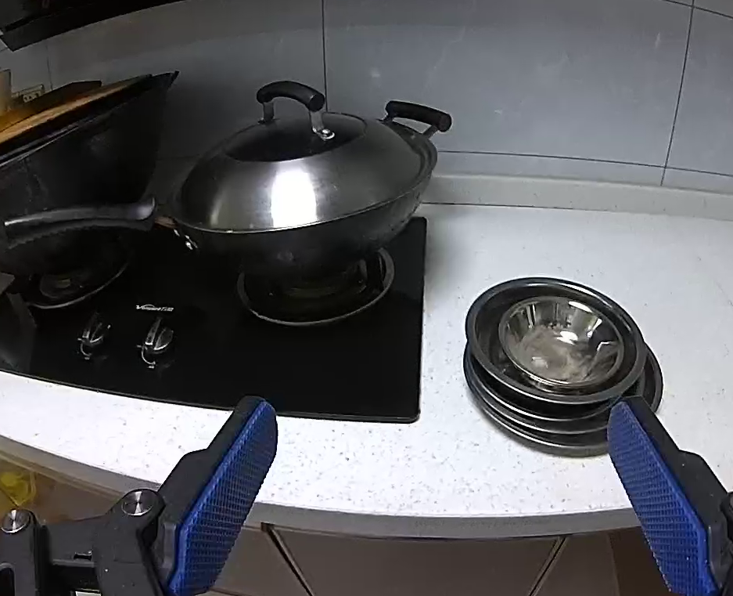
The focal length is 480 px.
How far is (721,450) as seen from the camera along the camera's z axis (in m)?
0.364

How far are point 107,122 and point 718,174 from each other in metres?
0.977

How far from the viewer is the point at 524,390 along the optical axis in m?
0.400

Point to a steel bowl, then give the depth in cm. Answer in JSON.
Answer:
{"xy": [561, 343], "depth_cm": 48.7}

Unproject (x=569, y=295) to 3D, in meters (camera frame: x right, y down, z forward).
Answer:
(0.224, -0.001, 0.501)

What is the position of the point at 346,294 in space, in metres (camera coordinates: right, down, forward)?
(-0.025, -0.004, 0.591)

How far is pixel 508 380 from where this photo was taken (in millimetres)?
410

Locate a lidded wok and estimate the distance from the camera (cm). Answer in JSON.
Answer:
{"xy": [310, 186], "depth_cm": 45.4}

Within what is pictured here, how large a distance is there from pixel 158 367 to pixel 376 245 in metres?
0.286

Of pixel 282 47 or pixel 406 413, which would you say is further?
pixel 282 47

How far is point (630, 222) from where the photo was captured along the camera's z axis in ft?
2.378

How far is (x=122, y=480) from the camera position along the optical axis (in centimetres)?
41.1

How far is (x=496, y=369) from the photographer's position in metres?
0.420

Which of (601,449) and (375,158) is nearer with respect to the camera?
(601,449)

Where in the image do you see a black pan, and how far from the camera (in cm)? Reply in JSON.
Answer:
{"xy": [44, 194], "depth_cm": 44.6}

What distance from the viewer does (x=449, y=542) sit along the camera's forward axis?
1.324 ft

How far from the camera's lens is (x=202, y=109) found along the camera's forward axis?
2.536 ft

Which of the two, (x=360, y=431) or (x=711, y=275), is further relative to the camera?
(x=711, y=275)

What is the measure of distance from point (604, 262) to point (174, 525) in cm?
68.1

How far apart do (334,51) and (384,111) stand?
130mm

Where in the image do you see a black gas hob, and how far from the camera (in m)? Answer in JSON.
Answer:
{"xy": [201, 343], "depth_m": 0.545}
